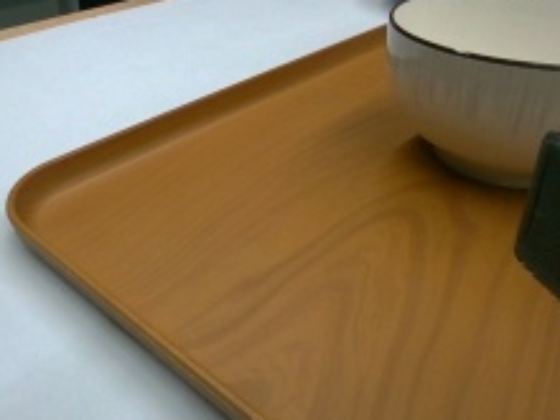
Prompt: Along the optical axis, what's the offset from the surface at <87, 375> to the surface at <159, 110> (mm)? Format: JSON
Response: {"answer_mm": 154}

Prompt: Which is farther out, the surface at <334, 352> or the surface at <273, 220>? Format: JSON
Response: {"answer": "surface at <273, 220>"}

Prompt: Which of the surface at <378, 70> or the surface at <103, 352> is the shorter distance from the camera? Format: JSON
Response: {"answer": "surface at <103, 352>"}

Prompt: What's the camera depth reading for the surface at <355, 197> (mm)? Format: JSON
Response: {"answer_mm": 237}

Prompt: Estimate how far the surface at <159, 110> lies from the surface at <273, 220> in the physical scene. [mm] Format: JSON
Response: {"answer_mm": 127}

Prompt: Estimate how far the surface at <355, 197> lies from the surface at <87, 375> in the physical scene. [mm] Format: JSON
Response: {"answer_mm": 129}

